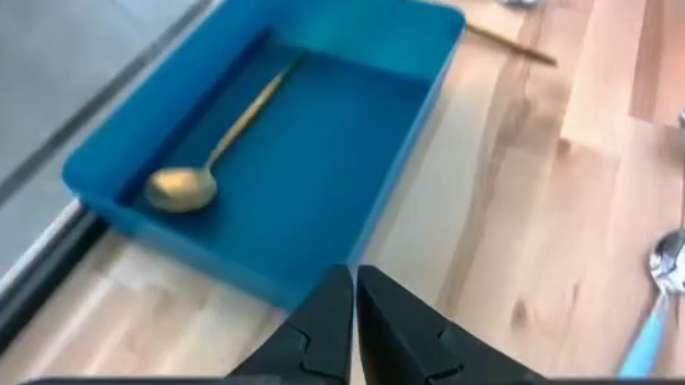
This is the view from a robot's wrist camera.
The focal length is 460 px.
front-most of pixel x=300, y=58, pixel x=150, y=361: pixel x=150, y=361
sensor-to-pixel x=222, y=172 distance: 34.3 centimeters
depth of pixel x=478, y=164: 34.7 centimeters
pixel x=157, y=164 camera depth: 33.8 centimeters
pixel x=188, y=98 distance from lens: 35.4 centimeters
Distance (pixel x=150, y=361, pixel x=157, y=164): 14.7 centimeters
